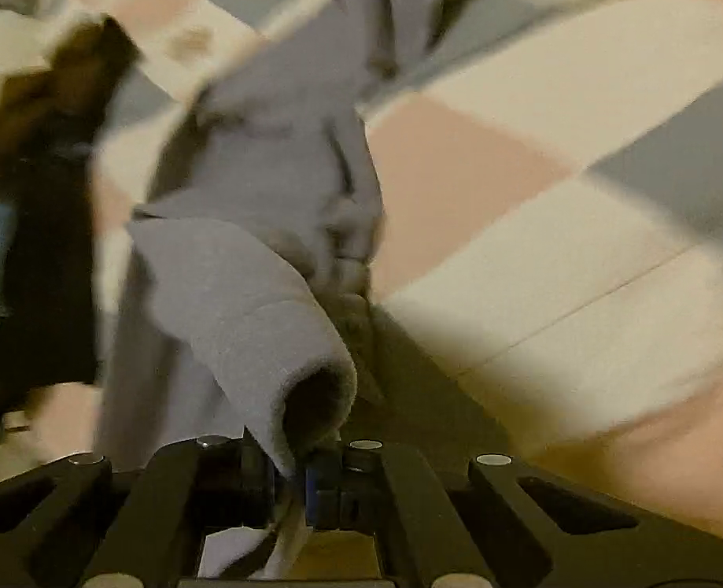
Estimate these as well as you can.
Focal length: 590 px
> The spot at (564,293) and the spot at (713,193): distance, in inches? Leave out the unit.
3.0
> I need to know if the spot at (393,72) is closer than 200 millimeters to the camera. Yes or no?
no
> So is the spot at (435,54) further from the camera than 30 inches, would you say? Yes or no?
no
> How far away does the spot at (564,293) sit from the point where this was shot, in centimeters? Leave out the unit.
23.8
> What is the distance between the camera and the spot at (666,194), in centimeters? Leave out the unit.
21.3
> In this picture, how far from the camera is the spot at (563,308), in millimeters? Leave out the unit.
237
